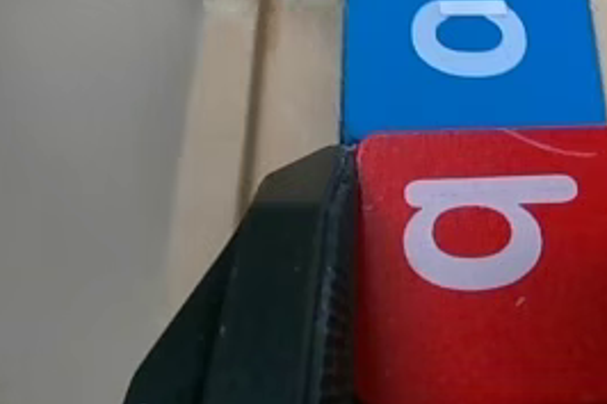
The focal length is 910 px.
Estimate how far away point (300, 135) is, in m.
0.11
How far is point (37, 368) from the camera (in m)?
0.10
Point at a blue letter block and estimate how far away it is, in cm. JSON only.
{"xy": [464, 33], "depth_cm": 11.2}
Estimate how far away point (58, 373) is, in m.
0.10
